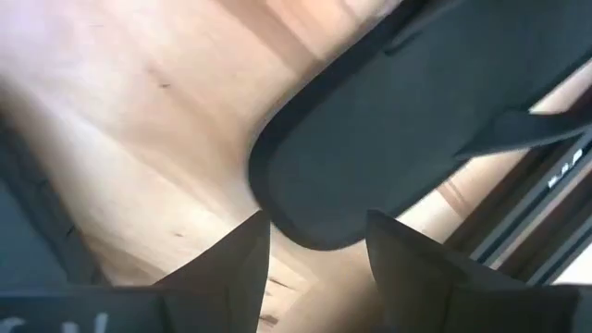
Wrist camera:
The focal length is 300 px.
If the thin-strapped slide at [418, 103] were pushed sideways toward the image's nearest edge, would it go right or left? Format: JSON
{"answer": "right"}
If this photo were mirrored side-to-side, on which side of centre would the thin-strapped slide at [418, 103] be: left or right? Format: JSON
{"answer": "left"}
With pixel columns counted from the left edge, is the black slide at [46, 257]'s column minus the centre column negative or positive? Format: JSON
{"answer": "negative"}
To set a cup down right next to the black slide at [46, 257], which side of the image should it go on, left or right? Format: JSON
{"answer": "left"}
